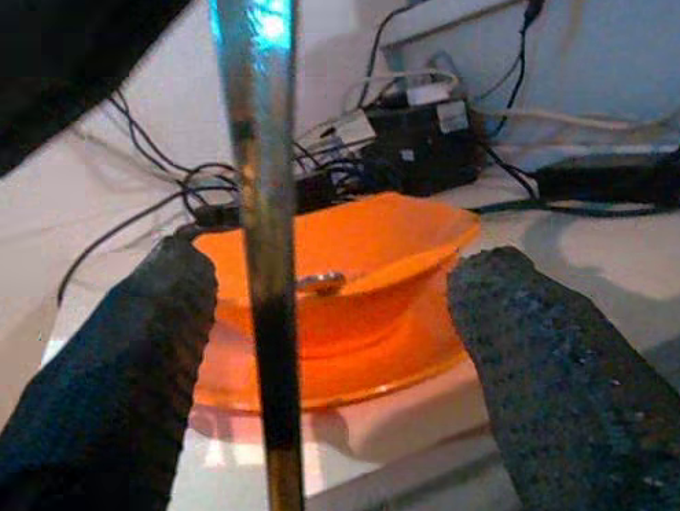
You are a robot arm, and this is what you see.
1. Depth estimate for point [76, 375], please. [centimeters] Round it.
approximately 6 cm
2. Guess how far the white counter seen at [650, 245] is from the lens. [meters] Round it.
approximately 0.39 m
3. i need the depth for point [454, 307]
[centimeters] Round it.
approximately 11 cm
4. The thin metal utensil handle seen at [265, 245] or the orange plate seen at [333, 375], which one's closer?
the thin metal utensil handle
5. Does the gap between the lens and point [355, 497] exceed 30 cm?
no
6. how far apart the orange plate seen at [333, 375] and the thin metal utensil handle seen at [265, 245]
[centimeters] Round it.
approximately 24 cm
